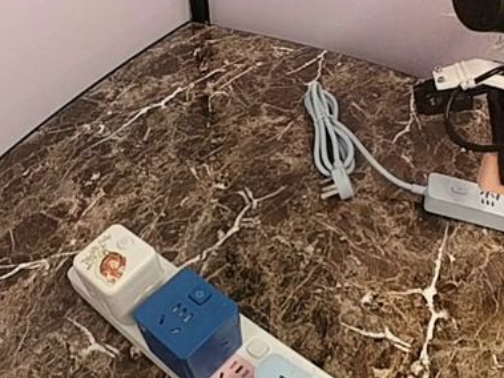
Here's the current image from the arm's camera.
Would a student be correct in claiming the camera is closer to the blue cube at column 189, row 321 than to the white power strip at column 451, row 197? -> yes
Turning the image 90 degrees counterclockwise, in which half would the white power strip land, bottom or top? -> top
If you ran np.fliplr on the photo, which side would the white power strip appear on, right or left? -> left
If fog creeps into the image from the bottom edge, which of the white power strip or the blue cube at column 189, row 321 is swallowed first? -> the blue cube
Using a camera frame where z increases straight out from the lens, is the z value of the blue cube at column 189, row 321 smaller than that of the white power strip? -> yes
